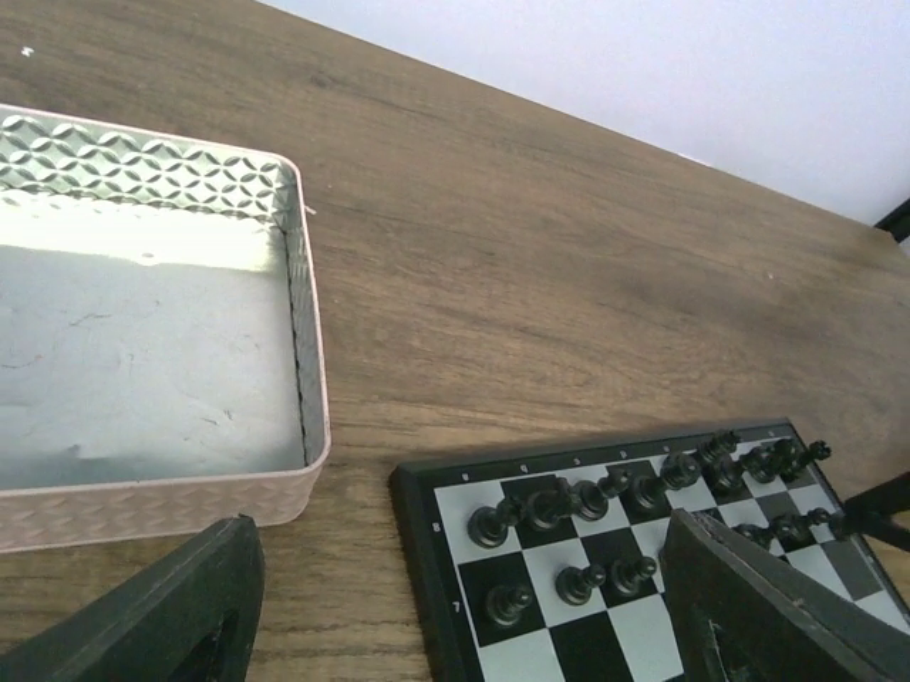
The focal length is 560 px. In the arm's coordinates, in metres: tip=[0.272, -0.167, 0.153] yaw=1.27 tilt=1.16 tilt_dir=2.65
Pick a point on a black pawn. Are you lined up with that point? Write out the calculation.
Black pawn: at (576, 583)
Where the gripper would land if lowered straight down: (308, 678)
Error right in the picture: about 0.100 m
Error up in the picture: about 0.035 m
Picture right, in the arm's axes = (cos(yaw), sin(yaw)) = (cos(1.27), sin(1.27)) = (0.296, 0.955)
Picture up, in the arm's axes = (-sin(yaw), cos(yaw)) = (-0.955, 0.296)
Move = error right * picture right + error up * picture up = 0.100 * (0.296, 0.955) + 0.035 * (-0.955, 0.296) = (-0.004, 0.106) m
Goal = tip + move = (0.272, -0.167) + (-0.004, 0.106) = (0.268, -0.061) m
Length of the move = sqrt((-0.004)^2 + 0.106^2) = 0.106 m
Lined up (within 0.02 m)? 0.106 >= 0.02, so no
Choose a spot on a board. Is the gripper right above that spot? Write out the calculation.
Board: at (614, 638)
Where the gripper would land if lowered straight down: (308, 678)
Error right in the picture: about 0.121 m
Error up in the picture: about 0.018 m
Picture right, in the arm's axes = (cos(yaw), sin(yaw)) = (cos(1.27), sin(1.27)) = (0.296, 0.955)
Picture up, in the arm's axes = (-sin(yaw), cos(yaw)) = (-0.955, 0.296)
Move = error right * picture right + error up * picture up = 0.121 * (0.296, 0.955) + 0.018 * (-0.955, 0.296) = (0.019, 0.121) m
Goal = tip + move = (0.272, -0.167) + (0.019, 0.121) = (0.291, -0.046) m
Length of the move = sqrt(0.019^2 + 0.121^2) = 0.122 m
Lined up (within 0.02 m)? 0.122 >= 0.02, so no
